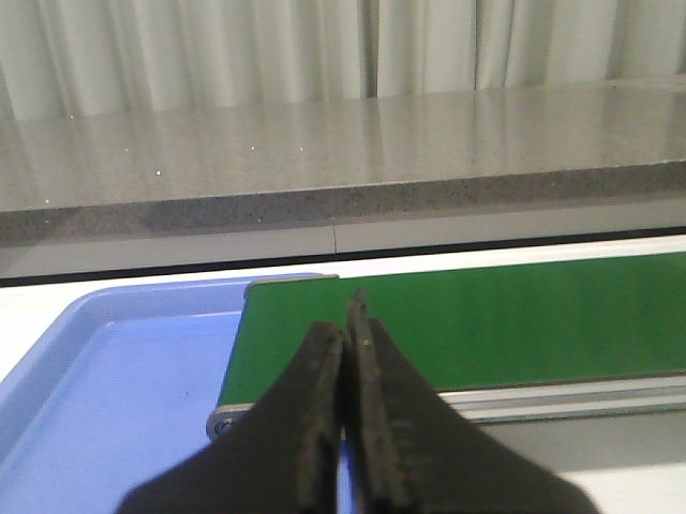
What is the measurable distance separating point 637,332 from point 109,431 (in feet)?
1.23

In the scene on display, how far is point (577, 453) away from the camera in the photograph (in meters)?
0.33

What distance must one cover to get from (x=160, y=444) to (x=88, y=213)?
323mm

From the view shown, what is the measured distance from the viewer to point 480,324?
0.37 meters

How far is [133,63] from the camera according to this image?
3.845 feet

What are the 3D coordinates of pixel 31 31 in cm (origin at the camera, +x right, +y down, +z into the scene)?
(-66.3, -42.8, 112.3)

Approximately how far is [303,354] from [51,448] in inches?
14.41

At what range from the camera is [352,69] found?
3.888ft

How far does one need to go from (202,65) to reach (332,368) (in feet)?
3.96

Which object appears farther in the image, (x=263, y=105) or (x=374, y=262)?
(x=263, y=105)

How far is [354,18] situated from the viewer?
1137 millimetres

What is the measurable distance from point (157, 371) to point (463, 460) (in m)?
0.43

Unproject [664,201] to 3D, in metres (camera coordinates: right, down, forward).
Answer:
(0.375, -0.037, 0.621)

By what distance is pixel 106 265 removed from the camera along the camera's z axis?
2.068 feet

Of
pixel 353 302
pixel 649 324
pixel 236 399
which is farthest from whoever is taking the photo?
pixel 649 324

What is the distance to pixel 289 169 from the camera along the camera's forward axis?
68.0 centimetres

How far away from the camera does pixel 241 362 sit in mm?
351

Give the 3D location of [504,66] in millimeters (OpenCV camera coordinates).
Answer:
(361, -374, 1189)

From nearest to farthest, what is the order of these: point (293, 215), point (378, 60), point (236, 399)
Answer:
1. point (236, 399)
2. point (293, 215)
3. point (378, 60)

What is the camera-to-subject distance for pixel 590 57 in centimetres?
120.1

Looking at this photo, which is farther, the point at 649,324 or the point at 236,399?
the point at 649,324

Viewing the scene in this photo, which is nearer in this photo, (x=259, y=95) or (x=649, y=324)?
(x=649, y=324)

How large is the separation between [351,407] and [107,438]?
0.34m
